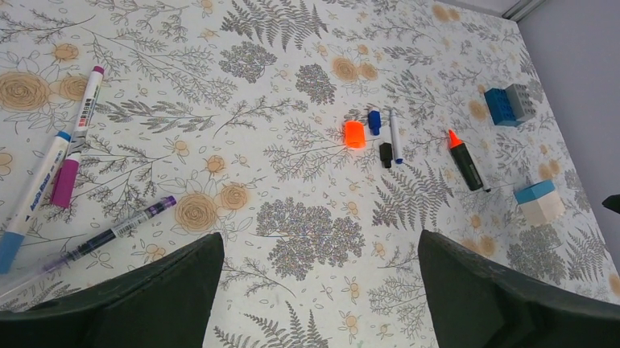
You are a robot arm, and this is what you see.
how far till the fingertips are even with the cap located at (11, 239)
Depth-wise, along the approach, the cap located at (11, 239) lies in front of the fingers by 6.1 cm.
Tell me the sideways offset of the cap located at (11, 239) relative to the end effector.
The left/right displacement of the cap located at (11, 239) relative to the tool tip is 23.8 cm to the left.
